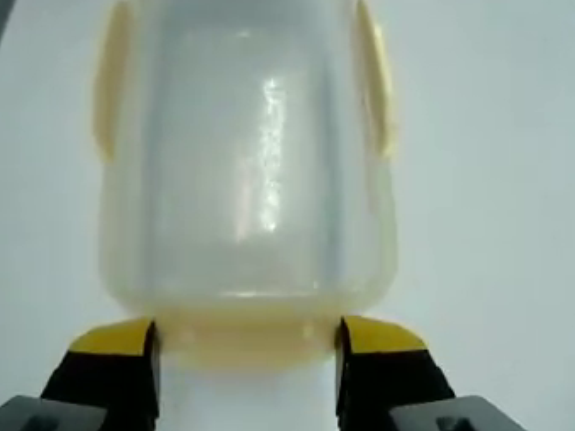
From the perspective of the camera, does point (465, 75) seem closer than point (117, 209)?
No

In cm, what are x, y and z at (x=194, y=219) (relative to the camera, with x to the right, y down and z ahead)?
(-4.6, 0.3, 17.4)

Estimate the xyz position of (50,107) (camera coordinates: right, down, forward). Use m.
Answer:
(-0.154, -0.065, 0.188)

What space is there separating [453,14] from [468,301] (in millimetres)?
220

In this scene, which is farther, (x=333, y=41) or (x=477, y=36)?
(x=477, y=36)

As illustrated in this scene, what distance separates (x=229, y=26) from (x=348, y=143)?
97 mm

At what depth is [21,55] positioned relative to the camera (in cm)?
18.8

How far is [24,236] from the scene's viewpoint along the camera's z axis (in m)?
0.178

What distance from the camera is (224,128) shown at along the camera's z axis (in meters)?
0.181

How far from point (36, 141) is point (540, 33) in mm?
442

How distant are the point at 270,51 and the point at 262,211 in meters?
0.091

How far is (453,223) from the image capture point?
215 millimetres

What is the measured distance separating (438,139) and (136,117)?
0.618 ft

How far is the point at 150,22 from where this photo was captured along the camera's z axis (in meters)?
0.181

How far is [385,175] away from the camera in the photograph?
0.662ft

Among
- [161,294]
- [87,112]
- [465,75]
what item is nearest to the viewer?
[161,294]

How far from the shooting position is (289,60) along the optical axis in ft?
0.622

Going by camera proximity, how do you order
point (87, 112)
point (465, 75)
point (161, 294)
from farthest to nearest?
point (465, 75), point (87, 112), point (161, 294)

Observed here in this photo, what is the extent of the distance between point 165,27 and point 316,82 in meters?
0.096

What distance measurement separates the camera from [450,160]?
0.723ft

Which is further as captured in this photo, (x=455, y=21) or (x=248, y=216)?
(x=455, y=21)

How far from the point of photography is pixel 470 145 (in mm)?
224

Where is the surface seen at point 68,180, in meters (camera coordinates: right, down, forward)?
(-0.130, -0.017, 0.186)
